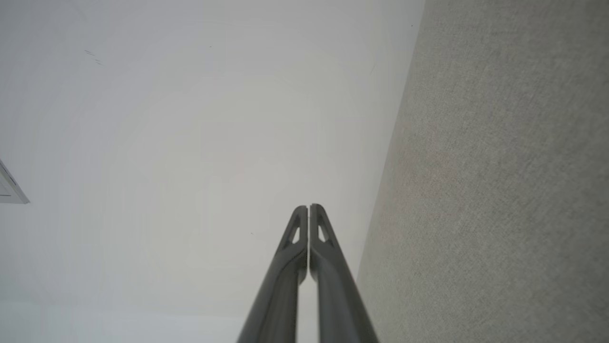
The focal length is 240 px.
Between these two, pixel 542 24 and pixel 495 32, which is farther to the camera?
pixel 495 32

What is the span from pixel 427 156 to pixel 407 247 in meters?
0.120

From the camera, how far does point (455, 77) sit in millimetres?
220

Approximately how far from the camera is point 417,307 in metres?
0.267

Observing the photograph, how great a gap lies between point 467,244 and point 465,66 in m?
0.154

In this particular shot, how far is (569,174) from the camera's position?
0.386 feet

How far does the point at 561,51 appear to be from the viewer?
0.400 ft

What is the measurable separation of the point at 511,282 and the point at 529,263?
2.1 centimetres

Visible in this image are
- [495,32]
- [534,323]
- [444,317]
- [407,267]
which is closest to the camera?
[534,323]

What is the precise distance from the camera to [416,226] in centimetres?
27.7

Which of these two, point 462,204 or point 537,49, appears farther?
point 462,204

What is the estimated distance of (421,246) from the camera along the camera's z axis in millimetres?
264

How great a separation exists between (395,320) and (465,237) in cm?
20.5

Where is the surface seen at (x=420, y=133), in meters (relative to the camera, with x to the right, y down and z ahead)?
(0.141, -0.045, 0.284)

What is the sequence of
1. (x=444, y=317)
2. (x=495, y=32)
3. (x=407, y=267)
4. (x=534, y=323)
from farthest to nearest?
(x=407, y=267) > (x=444, y=317) > (x=495, y=32) > (x=534, y=323)

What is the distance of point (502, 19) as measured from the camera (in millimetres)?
166

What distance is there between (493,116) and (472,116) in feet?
0.074

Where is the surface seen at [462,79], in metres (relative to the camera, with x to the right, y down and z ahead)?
(0.143, -0.083, 0.209)

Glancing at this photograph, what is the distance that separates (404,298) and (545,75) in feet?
0.911

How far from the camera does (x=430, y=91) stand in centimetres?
26.7

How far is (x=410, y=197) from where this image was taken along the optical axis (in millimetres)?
297

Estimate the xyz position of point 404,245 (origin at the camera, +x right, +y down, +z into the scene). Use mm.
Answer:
(131, 98, 308)

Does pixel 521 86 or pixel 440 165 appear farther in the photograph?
pixel 440 165
